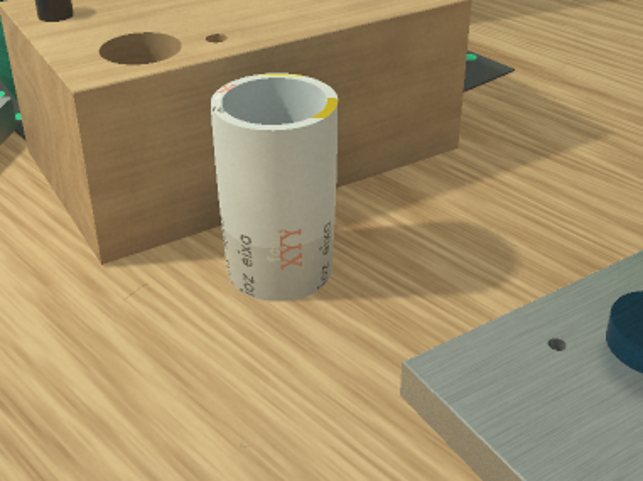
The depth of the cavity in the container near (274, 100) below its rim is 6.9cm.
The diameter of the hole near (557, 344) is 0.6cm.
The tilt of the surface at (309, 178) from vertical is 1 deg.
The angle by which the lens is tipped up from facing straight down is 54 deg.
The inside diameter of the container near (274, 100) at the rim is 3.6cm.
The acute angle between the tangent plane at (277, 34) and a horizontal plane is 1 deg.
